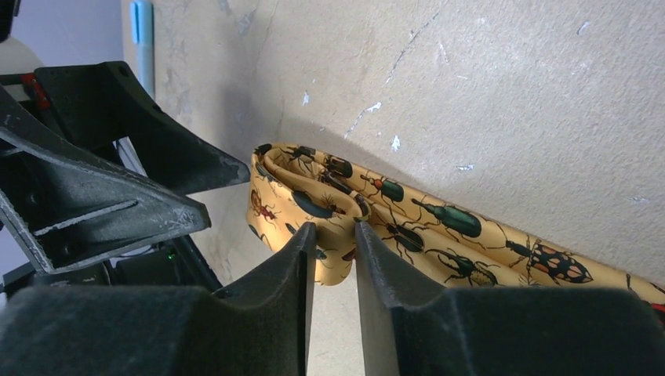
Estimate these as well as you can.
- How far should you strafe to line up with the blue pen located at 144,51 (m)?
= 0.216 to the left
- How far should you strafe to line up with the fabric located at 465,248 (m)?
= 0.052 to the right
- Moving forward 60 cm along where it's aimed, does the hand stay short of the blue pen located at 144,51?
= no
